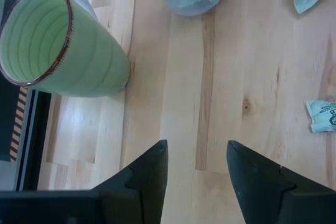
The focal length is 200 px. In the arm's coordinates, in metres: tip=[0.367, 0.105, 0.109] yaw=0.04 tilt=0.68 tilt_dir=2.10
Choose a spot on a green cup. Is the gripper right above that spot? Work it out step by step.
Green cup: at (60, 56)
Spot straight below the gripper: (226, 156)
Error right in the image ~ -0.102 m
Error up in the image ~ 0.071 m
Image right, in the arm's axes = (cos(yaw), sin(yaw)) = (cos(0.04), sin(0.04)) = (0.999, 0.040)
Image up, in the arm's axes = (-sin(yaw), cos(yaw)) = (-0.040, 0.999)
Move = error right * image right + error up * image up = -0.102 * (0.999, 0.040) + 0.071 * (-0.040, 0.999) = (-0.105, 0.067) m
Goal = tip + move = (0.367, 0.105) + (-0.105, 0.067) = (0.262, 0.172) m
Length of the move = sqrt((-0.105)**2 + 0.067**2) = 0.125 m
Lined up (within 0.02 m)? 0.125 >= 0.02, so no
